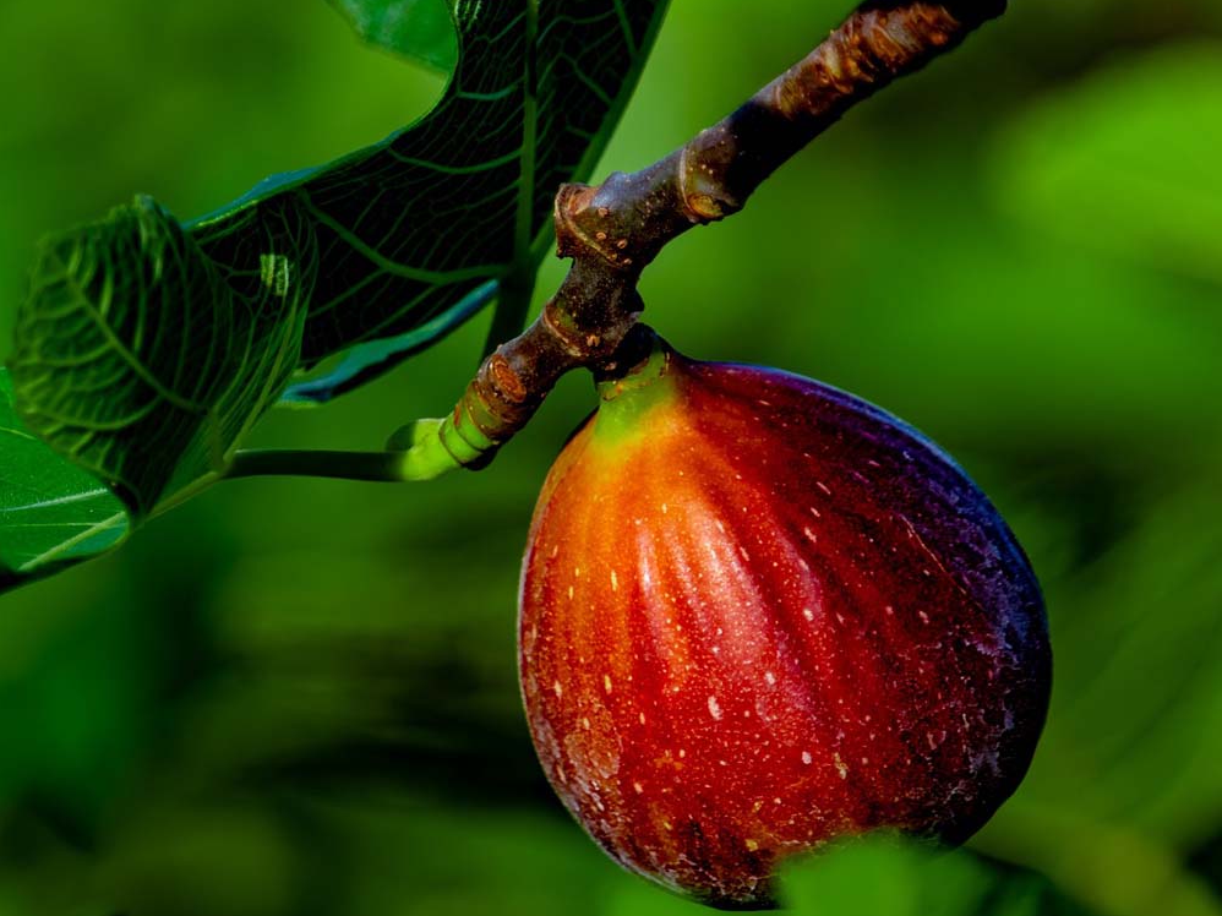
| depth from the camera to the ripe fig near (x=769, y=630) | 0.228 m |
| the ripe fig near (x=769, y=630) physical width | 0.048 m |
